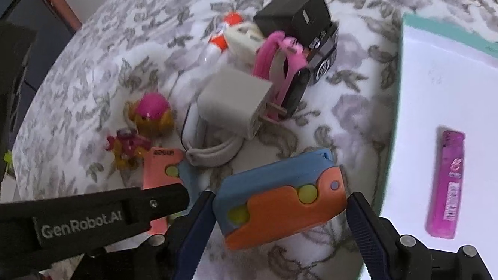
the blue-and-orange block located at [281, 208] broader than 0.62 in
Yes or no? yes
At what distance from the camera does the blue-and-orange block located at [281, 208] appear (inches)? 4.1 in
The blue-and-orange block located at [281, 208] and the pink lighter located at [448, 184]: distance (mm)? 117 mm
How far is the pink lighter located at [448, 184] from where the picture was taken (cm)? 12.4 cm
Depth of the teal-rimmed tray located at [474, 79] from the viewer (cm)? 16.2 cm
